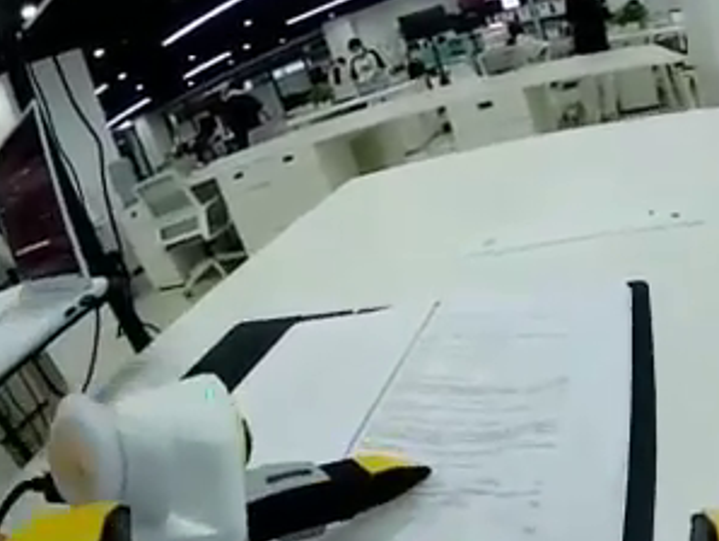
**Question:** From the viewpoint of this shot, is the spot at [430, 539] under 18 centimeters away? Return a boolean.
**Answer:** false

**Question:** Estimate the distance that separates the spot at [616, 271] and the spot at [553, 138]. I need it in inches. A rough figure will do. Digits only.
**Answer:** 25

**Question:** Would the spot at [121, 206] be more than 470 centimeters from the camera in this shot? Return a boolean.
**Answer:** false

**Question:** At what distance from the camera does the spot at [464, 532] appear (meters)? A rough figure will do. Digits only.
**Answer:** 0.24

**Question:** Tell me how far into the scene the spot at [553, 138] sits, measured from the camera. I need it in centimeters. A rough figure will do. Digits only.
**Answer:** 99

